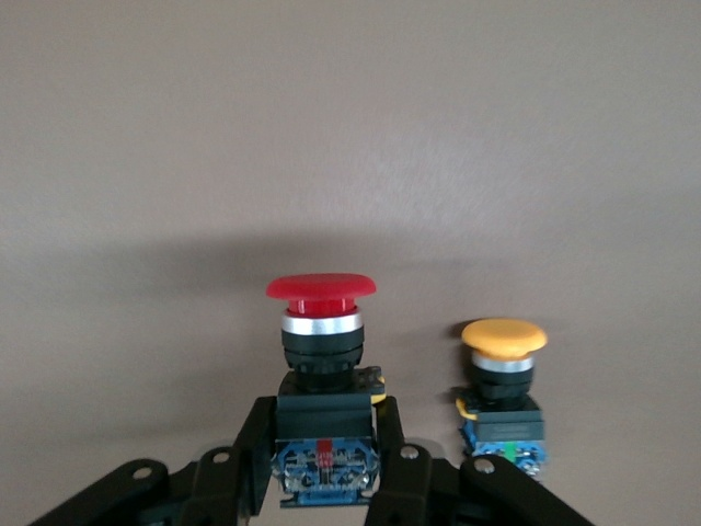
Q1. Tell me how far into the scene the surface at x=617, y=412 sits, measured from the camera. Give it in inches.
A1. 9in

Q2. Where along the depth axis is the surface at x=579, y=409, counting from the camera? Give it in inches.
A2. 9in

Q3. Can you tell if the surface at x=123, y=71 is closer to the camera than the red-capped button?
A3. No

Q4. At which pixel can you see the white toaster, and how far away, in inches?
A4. I can't see the white toaster here.

